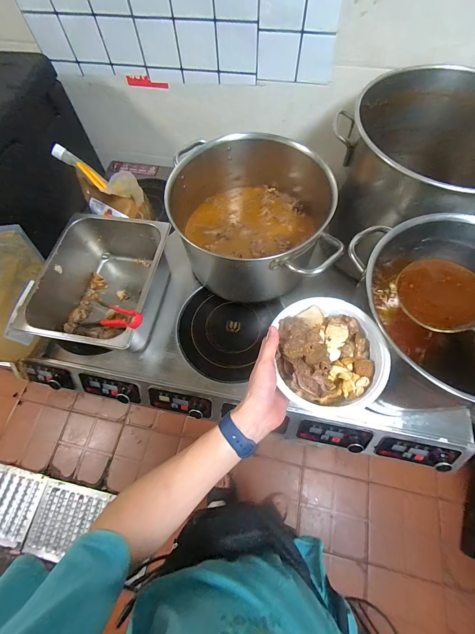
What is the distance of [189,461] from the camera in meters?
0.382

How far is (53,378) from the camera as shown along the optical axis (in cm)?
71.6

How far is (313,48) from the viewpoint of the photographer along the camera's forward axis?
0.647m

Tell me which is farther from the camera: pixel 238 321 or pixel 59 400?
pixel 59 400

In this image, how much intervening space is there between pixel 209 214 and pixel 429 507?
1.652m

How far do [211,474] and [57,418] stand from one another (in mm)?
1440

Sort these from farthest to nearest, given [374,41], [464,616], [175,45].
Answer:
[464,616], [175,45], [374,41]

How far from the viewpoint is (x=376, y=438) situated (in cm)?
66.0

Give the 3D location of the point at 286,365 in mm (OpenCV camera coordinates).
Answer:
(75, 73, 445)

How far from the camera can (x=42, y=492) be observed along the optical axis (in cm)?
136.2

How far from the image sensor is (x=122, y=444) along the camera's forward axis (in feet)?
4.671

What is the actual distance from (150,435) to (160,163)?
1232 mm

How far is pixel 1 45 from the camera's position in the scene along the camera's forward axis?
0.915 m

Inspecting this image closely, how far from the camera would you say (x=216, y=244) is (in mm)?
745

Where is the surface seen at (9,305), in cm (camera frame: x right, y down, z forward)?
(-51.9, -2.8, 64.5)

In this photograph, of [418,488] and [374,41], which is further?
[418,488]

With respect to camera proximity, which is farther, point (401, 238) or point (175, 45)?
point (175, 45)

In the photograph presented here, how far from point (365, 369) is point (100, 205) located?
0.809 meters

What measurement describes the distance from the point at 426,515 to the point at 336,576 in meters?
0.522

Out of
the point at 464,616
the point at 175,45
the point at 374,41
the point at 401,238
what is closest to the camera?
the point at 401,238

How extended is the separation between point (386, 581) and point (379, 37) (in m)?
2.039

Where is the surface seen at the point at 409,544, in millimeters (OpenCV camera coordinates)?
(808, 1068, 1412)

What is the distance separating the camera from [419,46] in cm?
61.1
